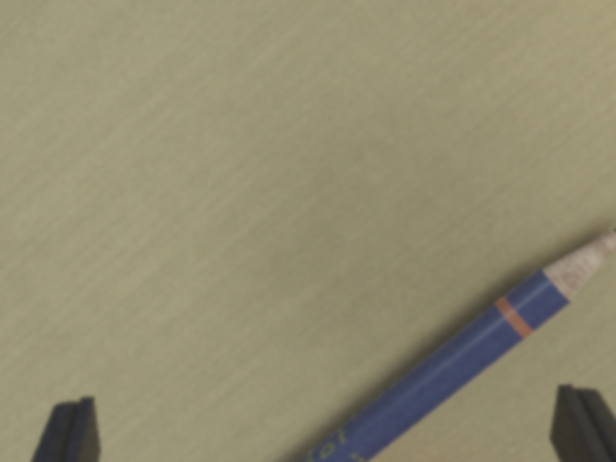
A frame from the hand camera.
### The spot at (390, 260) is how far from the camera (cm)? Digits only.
23.2

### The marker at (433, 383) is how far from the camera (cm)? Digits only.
22.7

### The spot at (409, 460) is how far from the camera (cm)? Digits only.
24.5

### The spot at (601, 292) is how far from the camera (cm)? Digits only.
23.0

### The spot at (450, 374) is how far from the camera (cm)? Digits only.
22.6

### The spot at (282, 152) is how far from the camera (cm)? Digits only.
22.8

